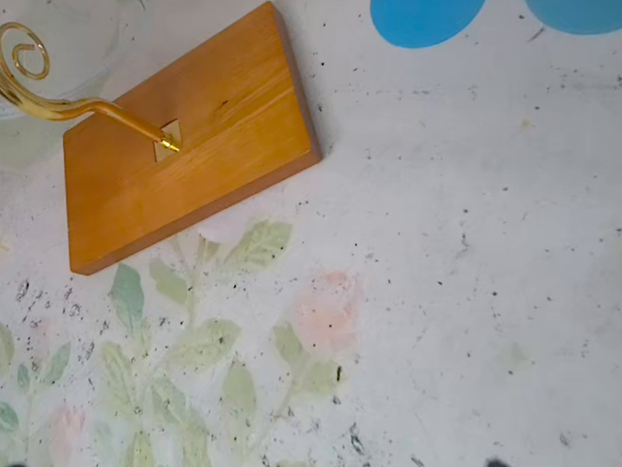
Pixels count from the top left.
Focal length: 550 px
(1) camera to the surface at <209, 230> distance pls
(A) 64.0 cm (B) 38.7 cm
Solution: B
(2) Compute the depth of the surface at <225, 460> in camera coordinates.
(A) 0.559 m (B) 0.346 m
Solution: B
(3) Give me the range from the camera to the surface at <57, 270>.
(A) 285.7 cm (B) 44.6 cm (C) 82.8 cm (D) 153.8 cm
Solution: B
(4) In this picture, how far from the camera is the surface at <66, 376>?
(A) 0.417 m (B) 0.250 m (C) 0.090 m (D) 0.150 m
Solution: A
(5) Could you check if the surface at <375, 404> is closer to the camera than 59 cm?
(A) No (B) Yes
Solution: B
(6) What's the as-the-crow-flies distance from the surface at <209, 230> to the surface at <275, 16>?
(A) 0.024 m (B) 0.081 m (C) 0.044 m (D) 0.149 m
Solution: D
